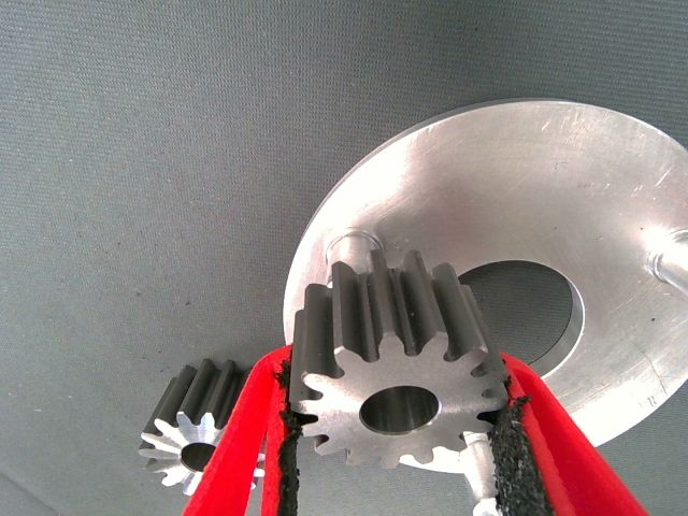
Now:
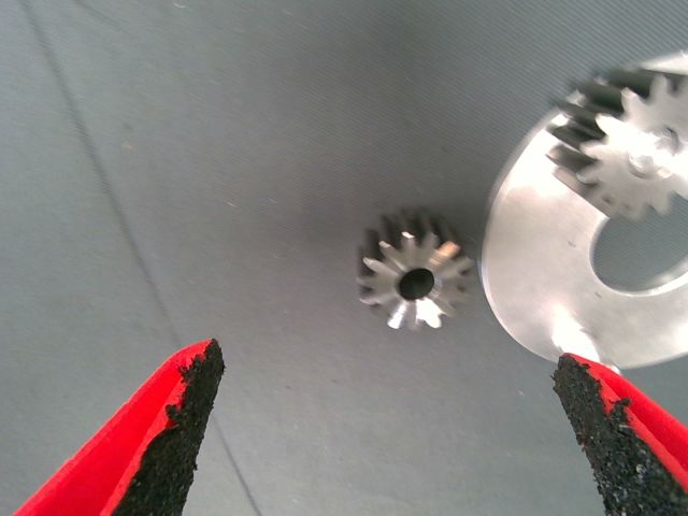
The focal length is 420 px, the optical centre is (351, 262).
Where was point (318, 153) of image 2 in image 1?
[74, 349]
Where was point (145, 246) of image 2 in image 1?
out of view
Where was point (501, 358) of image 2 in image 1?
[396, 473]
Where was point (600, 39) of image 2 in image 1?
[261, 145]
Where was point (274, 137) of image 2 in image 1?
[28, 349]
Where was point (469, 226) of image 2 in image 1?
hidden
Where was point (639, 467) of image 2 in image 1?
on the gripper
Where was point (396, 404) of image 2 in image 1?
out of view
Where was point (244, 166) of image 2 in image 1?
[22, 380]
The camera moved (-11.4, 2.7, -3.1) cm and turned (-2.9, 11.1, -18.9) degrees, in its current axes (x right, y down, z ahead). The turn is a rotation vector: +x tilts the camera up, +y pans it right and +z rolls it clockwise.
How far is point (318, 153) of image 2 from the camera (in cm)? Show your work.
Same point in image 1: (74, 349)
Lens distortion: small
With the camera's turn undone = (74, 349) rotated by (2.9, -11.1, 18.9) degrees = (-72, 216)
Shift in x = -72 − 318 = -390 px
Pixels from centre = -72 − 351 = -423 px
Depth = (focal length × move right − pixels from centre × move ahead) / shift = (420 × (-11.4) − (-423) × (-3.1)) / (-390) = (-4788 − 1311.3) / (-390) = -6099.3 / (-390) = 15.6 cm
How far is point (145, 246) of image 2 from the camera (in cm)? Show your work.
Same point in image 1: out of view, so can't triangulate
Depth ≈ 17.3 cm
